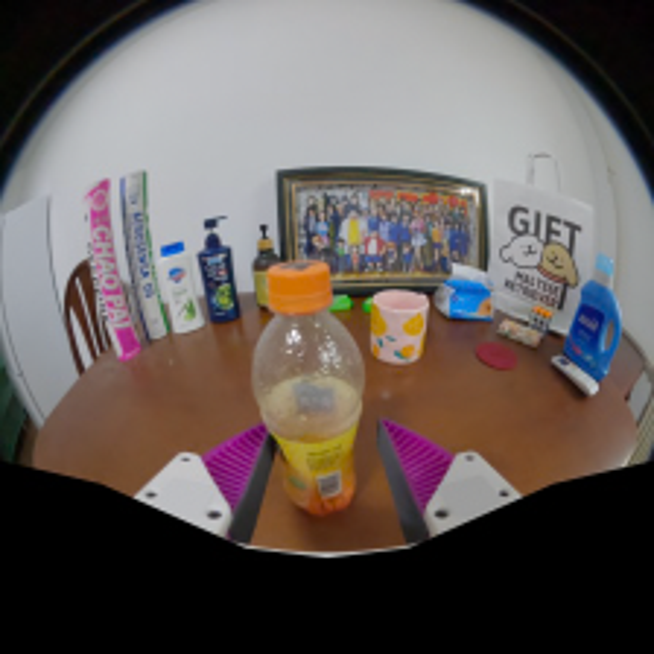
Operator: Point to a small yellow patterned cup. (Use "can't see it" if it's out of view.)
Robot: (401, 325)
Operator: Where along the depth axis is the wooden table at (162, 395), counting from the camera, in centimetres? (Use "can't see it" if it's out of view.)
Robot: Roughly 33.6 centimetres.
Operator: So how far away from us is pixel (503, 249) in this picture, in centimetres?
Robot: I'd estimate 52.0 centimetres.
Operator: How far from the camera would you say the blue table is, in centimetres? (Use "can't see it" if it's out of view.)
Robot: can't see it
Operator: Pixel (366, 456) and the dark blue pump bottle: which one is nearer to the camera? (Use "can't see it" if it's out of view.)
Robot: Pixel (366, 456).
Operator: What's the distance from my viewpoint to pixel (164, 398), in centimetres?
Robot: The depth is 33.0 centimetres.
